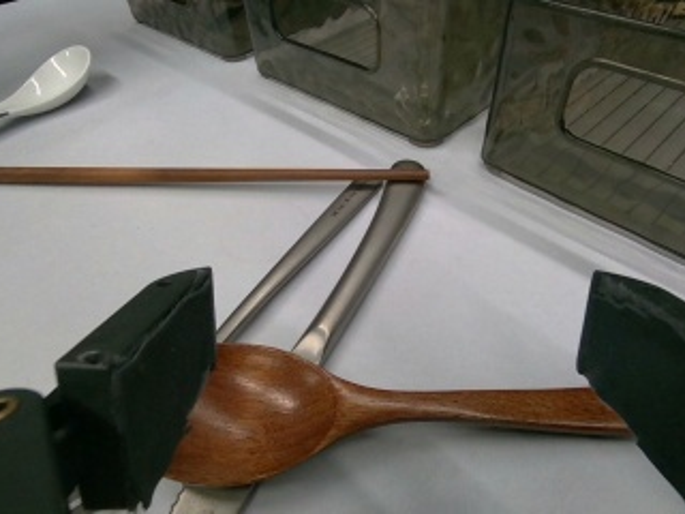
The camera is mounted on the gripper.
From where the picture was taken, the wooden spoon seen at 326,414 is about 12.9 cm away.
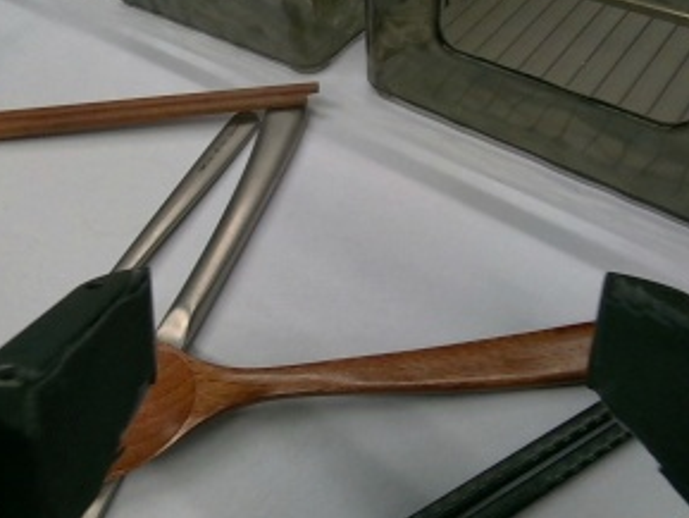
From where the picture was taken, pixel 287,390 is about 13.5 cm away.
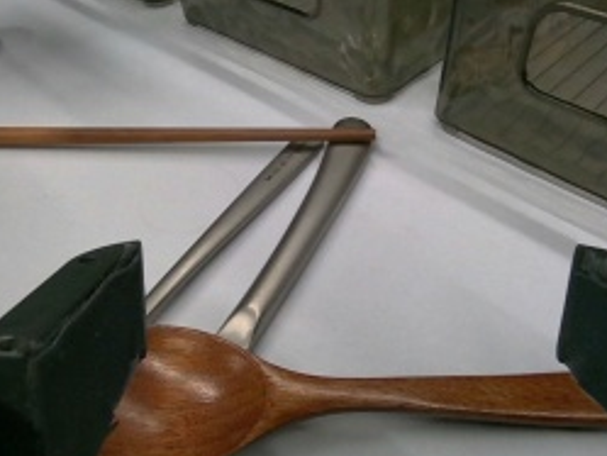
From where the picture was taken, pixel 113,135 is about 23.1 cm away.
